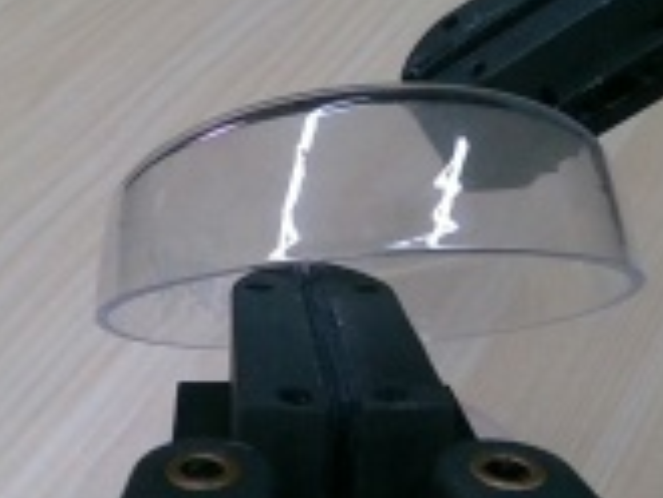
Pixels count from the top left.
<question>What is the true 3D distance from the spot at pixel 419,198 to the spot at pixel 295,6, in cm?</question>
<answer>From the spot at pixel 419,198 to the spot at pixel 295,6 it is 33.7 cm.</answer>
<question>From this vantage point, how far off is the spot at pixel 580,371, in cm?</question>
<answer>The spot at pixel 580,371 sits 29.4 cm from the camera.</answer>
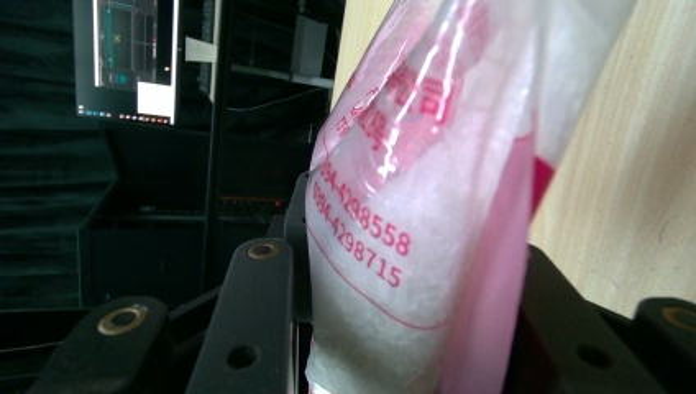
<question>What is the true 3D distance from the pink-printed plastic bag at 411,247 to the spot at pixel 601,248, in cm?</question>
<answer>From the pink-printed plastic bag at 411,247 to the spot at pixel 601,248 it is 16.2 cm.</answer>
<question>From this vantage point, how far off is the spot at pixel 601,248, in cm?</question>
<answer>The spot at pixel 601,248 sits 17.4 cm from the camera.</answer>
